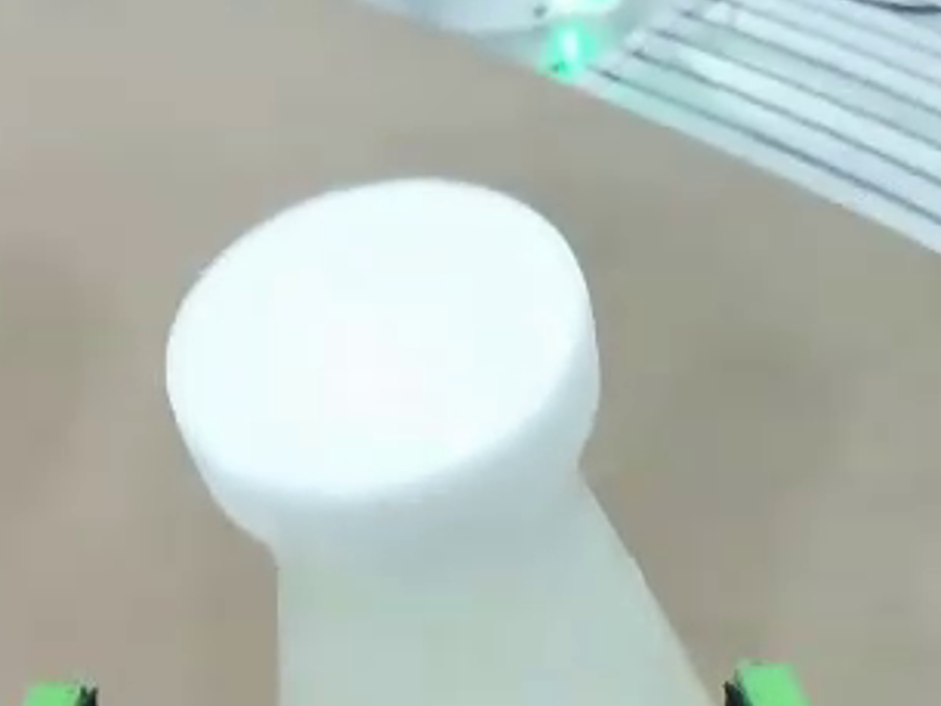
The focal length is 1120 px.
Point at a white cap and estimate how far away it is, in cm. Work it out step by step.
Pixel: (384, 371)
Endpoints: (170, 401), (593, 330)
Span in the image = sqrt((593 - 170)^2 + (401 - 330)^2) = 429 px
True span: about 4.9 cm
Depth = focal length * true span / span in the image = 1120 * 4.9 / 429 = 12.8 cm
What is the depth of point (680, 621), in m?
0.280
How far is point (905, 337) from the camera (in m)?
0.327
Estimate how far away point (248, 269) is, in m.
0.138
